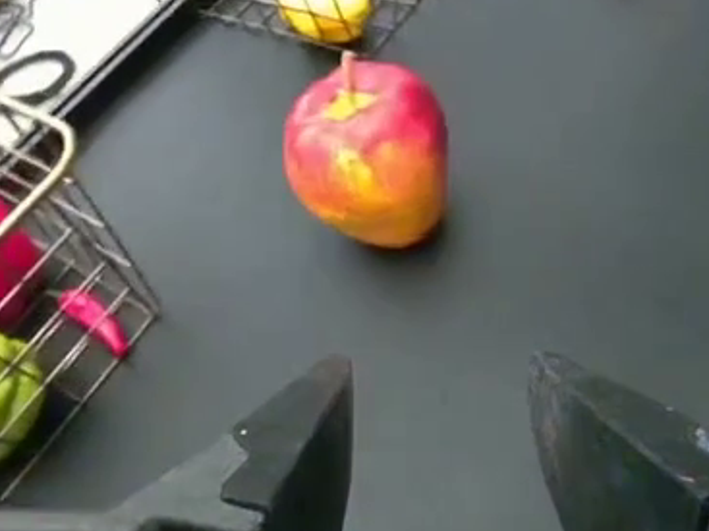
How far away does pixel [522, 512] sit from the point where this was shot? Answer: 24.4 centimeters
Order pixel [97, 37] and pixel [416, 441] by distance to the camera: which is closest? Answer: pixel [416, 441]
What's the depth of pixel [408, 429] in this frame? Answer: 27.4 centimeters
What's the distance from my viewpoint to pixel [460, 35]? Answer: 41.0 centimeters
distance from pixel [460, 35] to pixel [416, 441]? Answer: 27.0 centimeters
How far apart, point to point, are pixel [97, 37] and pixel [408, 429]? Answer: 227.4 centimeters
